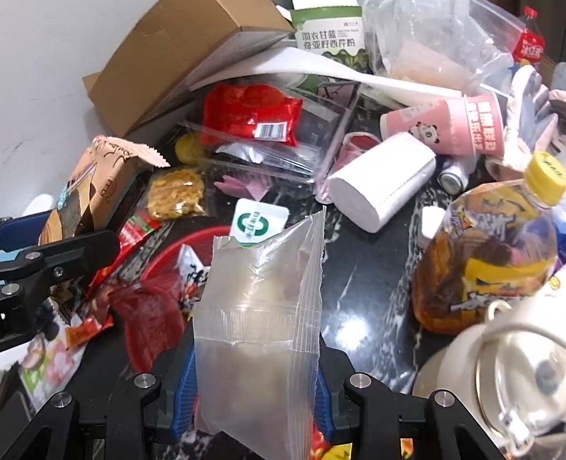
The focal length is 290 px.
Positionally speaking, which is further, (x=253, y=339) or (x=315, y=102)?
(x=315, y=102)

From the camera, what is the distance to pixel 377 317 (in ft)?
0.902

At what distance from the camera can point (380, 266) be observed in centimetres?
30.7

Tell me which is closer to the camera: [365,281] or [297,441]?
[297,441]

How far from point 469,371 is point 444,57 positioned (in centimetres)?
42.2

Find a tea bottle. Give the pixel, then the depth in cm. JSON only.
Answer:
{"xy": [488, 258], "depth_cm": 14.9}

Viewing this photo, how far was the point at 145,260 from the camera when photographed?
13.61 inches

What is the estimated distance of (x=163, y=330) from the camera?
209 mm

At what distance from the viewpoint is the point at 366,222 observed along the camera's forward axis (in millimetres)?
319

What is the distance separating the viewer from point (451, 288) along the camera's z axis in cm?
18.4

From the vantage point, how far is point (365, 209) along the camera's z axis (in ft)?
1.007

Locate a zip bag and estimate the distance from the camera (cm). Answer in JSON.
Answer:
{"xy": [259, 333], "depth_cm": 7.9}

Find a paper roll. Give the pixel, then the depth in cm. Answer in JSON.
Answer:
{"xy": [380, 183], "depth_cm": 30.2}

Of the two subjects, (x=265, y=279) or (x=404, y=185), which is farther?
(x=404, y=185)

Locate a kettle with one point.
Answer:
[530,380]

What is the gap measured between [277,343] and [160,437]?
0.043m

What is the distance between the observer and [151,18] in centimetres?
22.2

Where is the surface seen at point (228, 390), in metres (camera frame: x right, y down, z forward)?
(-0.016, 0.049, 0.078)

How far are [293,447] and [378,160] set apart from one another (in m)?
0.309

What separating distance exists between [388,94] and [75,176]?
0.471 metres

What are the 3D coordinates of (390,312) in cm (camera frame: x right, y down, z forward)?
(11.3, 8.3, 27.6)
